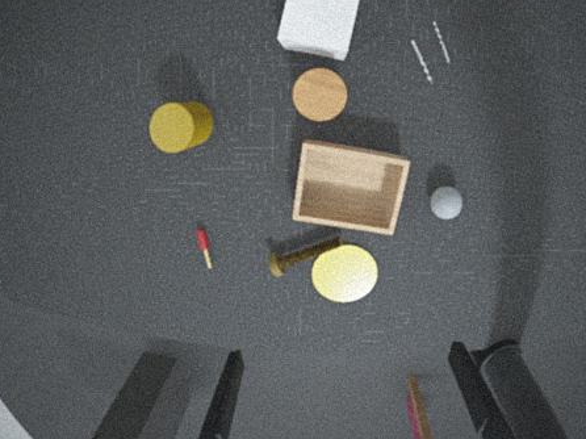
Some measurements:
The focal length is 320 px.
How deep is the coaster near <344, 274> relative to the fingertips, in the gripper's pointing direction?
A. 423 millimetres B. 641 millimetres C. 970 millimetres D. 280 millimetres
Answer:
D
What's the camera's distance to the tray near <350, 187>?
A. 588 millimetres B. 383 millimetres
Answer:
B
how do i move the hand so it points straight at the cylinder near <319, 93>, left/right and up/down
A. left by 10 millimetres, up by 97 millimetres B. left by 10 millimetres, down by 97 millimetres
Answer:
A
Is the cylinder near <180, 125> rightward of where the gripper currently is?
A. No B. Yes
Answer:
A
For alignment with the drill bit near <421, 61>, what lateral step should the arm take?
A. left by 109 millimetres B. right by 109 millimetres
Answer:
B
What is the up/down distance the TCP must travel in the tool frame to align with the block near <318, 23>?
A. up by 170 millimetres B. down by 170 millimetres
Answer:
A
